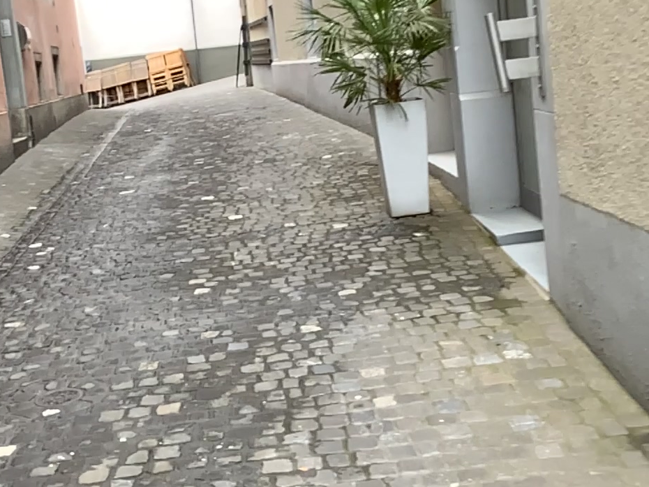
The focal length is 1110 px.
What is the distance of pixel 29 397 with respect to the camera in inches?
169

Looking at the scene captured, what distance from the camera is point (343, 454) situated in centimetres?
351

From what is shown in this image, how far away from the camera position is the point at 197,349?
465 centimetres

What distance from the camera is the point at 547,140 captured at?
4462 mm

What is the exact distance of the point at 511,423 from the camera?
3.64 m

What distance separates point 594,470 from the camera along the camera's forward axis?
3.28m

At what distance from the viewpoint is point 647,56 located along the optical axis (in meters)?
3.17

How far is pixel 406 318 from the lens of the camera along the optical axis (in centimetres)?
479

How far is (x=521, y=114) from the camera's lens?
4.82m
